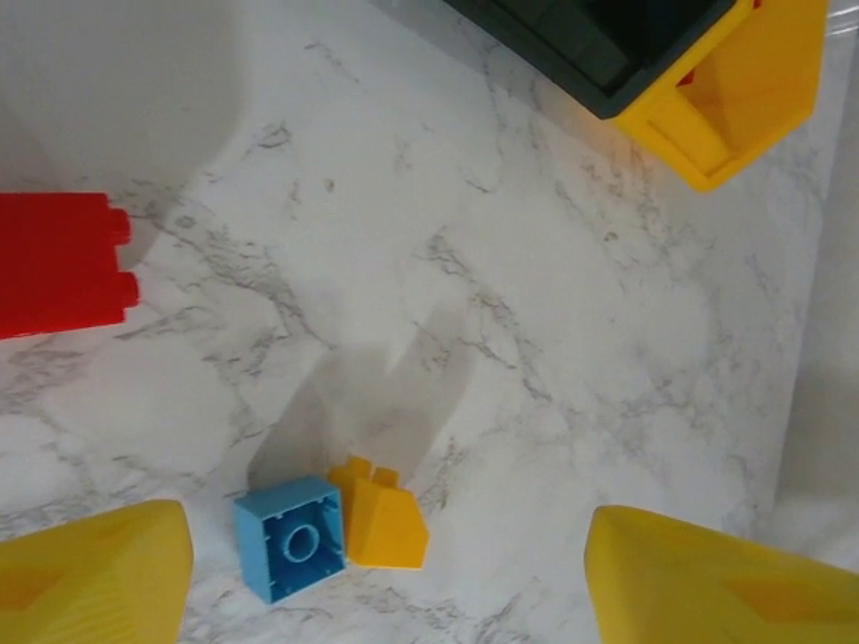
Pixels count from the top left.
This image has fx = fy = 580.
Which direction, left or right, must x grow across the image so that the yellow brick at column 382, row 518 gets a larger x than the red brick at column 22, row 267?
Right
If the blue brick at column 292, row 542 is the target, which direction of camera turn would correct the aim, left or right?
Left
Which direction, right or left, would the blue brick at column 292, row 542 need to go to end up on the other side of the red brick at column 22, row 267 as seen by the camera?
Left
